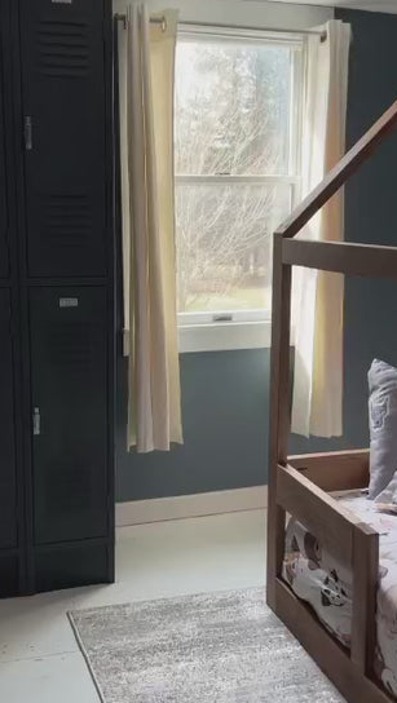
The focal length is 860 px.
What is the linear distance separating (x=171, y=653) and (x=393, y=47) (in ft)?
8.65

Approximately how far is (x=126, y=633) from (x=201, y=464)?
42.2 inches

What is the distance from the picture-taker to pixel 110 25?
283 centimetres

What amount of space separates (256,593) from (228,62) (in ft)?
6.85

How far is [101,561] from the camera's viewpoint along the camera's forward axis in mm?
3112

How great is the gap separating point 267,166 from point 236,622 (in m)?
1.87

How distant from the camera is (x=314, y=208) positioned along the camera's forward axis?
2723 millimetres

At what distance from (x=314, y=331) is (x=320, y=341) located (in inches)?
1.9

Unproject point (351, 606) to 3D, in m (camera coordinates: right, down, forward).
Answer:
(0.42, 0.70, 2.37)

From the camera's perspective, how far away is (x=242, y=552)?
11.1 feet

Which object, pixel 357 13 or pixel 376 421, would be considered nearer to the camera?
pixel 376 421

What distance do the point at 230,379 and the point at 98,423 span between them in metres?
0.86

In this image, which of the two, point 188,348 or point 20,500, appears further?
point 188,348

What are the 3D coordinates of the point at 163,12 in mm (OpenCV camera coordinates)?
(-129, -1253, 3208)

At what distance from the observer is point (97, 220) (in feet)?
9.47

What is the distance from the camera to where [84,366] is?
9.68 ft

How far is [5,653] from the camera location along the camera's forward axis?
264cm

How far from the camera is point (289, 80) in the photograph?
3.64 meters

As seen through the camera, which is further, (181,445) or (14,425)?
(181,445)

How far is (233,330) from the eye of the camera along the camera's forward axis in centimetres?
363

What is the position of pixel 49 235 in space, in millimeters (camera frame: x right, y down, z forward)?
(-488, -380, 2843)
